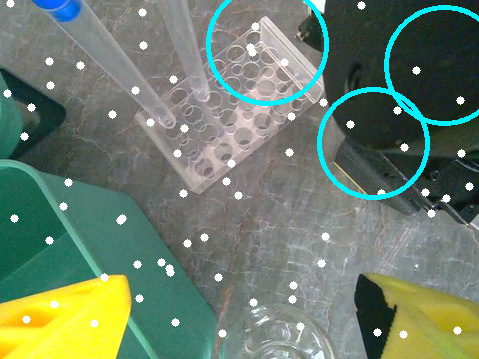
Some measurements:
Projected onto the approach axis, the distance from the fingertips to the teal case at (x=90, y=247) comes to 3cm.
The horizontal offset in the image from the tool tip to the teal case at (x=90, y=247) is 7cm left.
